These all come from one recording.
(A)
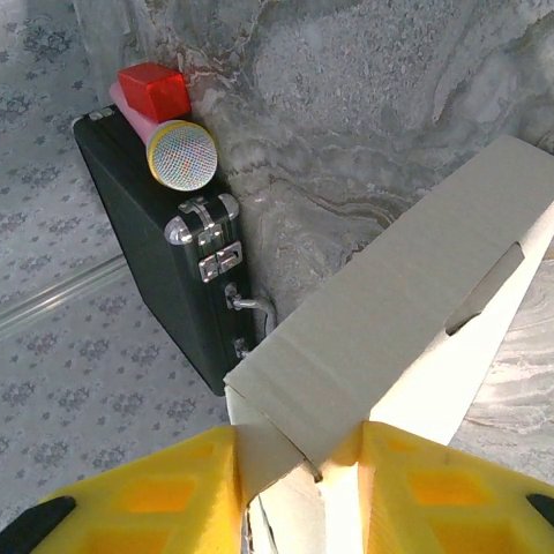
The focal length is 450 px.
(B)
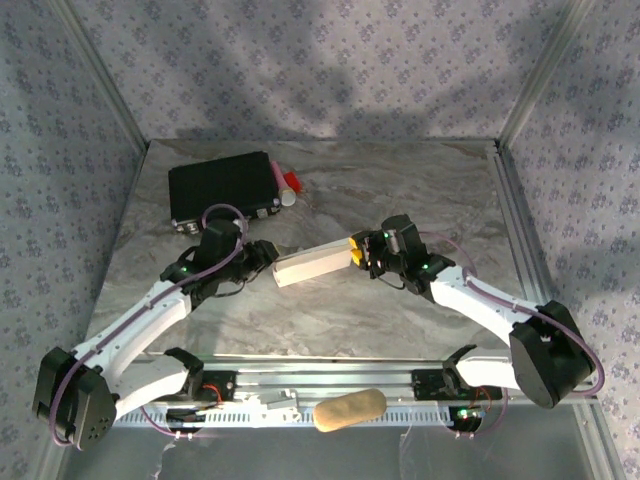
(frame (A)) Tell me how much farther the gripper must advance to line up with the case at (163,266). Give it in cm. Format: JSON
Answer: {"value_cm": 30.6}
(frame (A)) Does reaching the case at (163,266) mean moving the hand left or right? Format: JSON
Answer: {"value": "left"}
